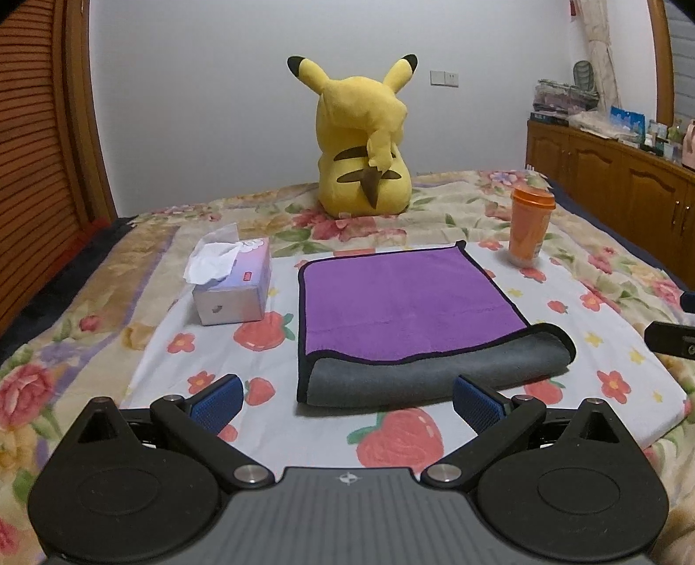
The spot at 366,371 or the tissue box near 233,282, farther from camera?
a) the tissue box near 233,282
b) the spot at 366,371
a
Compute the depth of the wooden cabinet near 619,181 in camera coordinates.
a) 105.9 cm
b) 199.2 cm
a
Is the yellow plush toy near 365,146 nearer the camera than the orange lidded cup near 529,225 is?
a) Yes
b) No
b
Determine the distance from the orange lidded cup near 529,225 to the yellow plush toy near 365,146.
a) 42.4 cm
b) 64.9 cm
a
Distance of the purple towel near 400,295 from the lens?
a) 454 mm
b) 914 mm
a
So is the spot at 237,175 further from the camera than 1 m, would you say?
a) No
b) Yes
b
